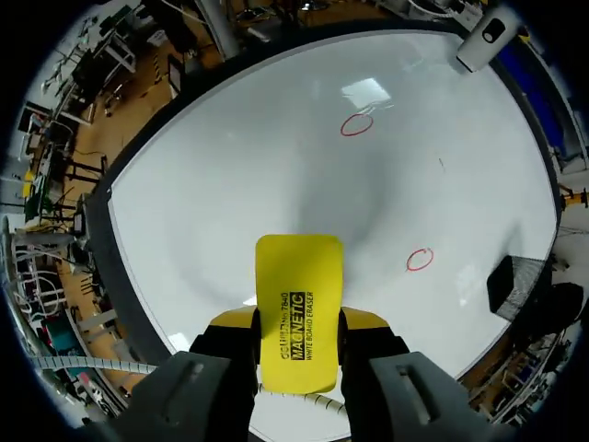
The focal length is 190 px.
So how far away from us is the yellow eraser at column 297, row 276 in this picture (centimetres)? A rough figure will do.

9cm

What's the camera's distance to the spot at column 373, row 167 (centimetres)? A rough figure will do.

18cm

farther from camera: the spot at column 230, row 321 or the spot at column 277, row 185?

the spot at column 277, row 185

